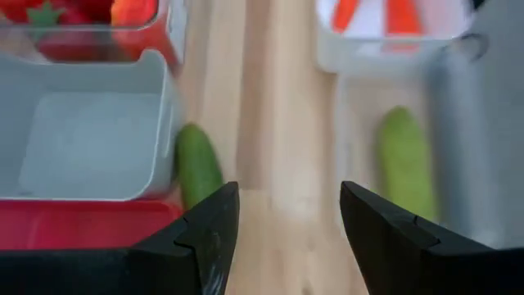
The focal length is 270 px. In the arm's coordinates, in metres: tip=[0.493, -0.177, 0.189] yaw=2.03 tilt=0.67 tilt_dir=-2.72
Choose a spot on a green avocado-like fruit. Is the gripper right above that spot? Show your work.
Green avocado-like fruit: pixel (197, 167)
Where the gripper would land: (270, 219)
Offset right in the image ~ -0.072 m
Offset up in the image ~ 0.047 m
Image right, in the arm's axes = (cos(yaw), sin(yaw)) = (cos(2.03), sin(2.03)) = (-0.443, 0.896)
Image up, in the arm's axes = (-sin(yaw), cos(yaw)) = (-0.896, -0.443)
Move = offset right * image right + offset up * image up = -0.072 * (-0.443, 0.896) + 0.047 * (-0.896, -0.443) = (-0.010, -0.085) m
New position = tip + move = (0.493, -0.177) + (-0.010, -0.085) = (0.483, -0.262) m
Distance to move = sqrt((-0.010)**2 + (-0.085)**2) = 0.086 m
Lined up (within 0.02 m)? 0.086 >= 0.02, so no
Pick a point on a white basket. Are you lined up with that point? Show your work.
White basket: pixel (354, 52)
Where the gripper would land: (270, 219)
Offset right in the image ~ 0.082 m
Offset up in the image ~ 0.159 m
Image right, in the arm's axes = (cos(yaw), sin(yaw)) = (cos(2.03), sin(2.03)) = (-0.443, 0.896)
Image up, in the arm's axes = (-sin(yaw), cos(yaw)) = (-0.896, -0.443)
Move = offset right * image right + offset up * image up = 0.082 * (-0.443, 0.896) + 0.159 * (-0.896, -0.443) = (-0.179, 0.003) m
New position = tip + move = (0.493, -0.177) + (-0.179, 0.003) = (0.314, -0.174) m
Distance to move = sqrt((-0.179)**2 + 0.003**2) = 0.179 m
Lined up (within 0.02 m)? 0.179 >= 0.02, so no
